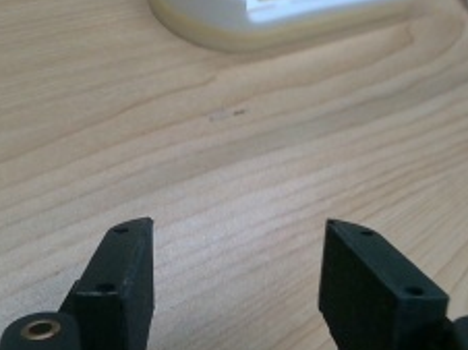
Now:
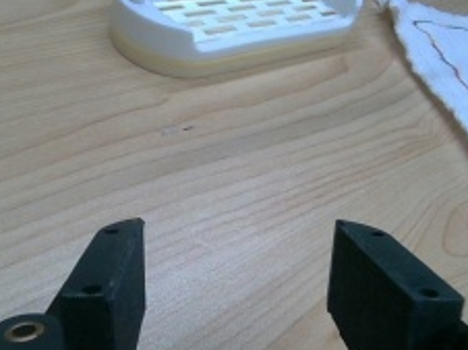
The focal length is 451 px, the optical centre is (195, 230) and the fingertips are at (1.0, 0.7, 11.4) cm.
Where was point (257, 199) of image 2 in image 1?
[319, 198]
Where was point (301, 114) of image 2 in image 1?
[363, 95]
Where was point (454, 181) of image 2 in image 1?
out of view
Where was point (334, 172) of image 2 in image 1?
[402, 166]
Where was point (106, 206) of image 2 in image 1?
[151, 206]
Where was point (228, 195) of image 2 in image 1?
[286, 193]
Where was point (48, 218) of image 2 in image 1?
[88, 221]
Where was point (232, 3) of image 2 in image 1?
out of view
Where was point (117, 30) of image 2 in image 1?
out of view
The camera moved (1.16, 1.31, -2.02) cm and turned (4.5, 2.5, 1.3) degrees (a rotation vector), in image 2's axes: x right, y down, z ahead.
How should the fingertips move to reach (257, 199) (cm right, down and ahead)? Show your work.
Match in image 1: (319, 198)
Lens distortion: small
Corrected for the turn = (319, 198) rotated by (-4.5, -2.5, -1.3) degrees = (297, 231)
Shift in x = 297 - 257 = 40 px
Pixels from centre = 297 - 195 = 102 px
Depth = (focal length × move right - pixels from centre × move ahead) / shift = (451 × 1.16 - 102 × (-2.02)) / 40 = (523.16 - (-206.04)) / 40 = 729.2 / 40 = 18.2 cm
Right of the camera = (x - centre x) × depth / focal length = (257 - 195) × 18.2 / 451 = 2.5 cm
Down from the camera = (y - centre y) × depth / focal length = (199 - 230) × 18.2 / 451 = -1.3 cm
Offset = (right, down, depth) - fingertips = (2.5, -1.3, 18.2) - (1.0, 0.7, 11.4) = (1.5, -2.0, 6.8) cm
If I closed now, would that point be between the fingertips? no
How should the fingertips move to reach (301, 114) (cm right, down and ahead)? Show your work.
Match in image 1: (363, 95)
Lens distortion: small
Corrected for the turn = (363, 95) rotated by (-4.5, -2.5, -1.3) degrees = (335, 131)
Shift in x = 335 - 301 = 34 px
Pixels from centre = 335 - 195 = 140 px
Depth = (focal length × move right - pixels from centre × move ahead) / shift = (451 × 1.16 - 140 × (-2.02)) / 34 = (523.16 - (-282.8)) / 34 = 805.96 / 34 = 23.7 cm
Right of the camera = (x - centre x) × depth / focal length = (301 - 195) × 23.7 / 451 = 5.6 cm
Down from the camera = (y - centre y) × depth / focal length = (114 - 230) × 23.7 / 451 = -6.1 cm
Offset = (right, down, depth) - fingertips = (5.6, -6.1, 23.7) - (1.0, 0.7, 11.4) = (4.6, -6.8, 12.3) cm
If I closed now, would that point be between the fingertips? no
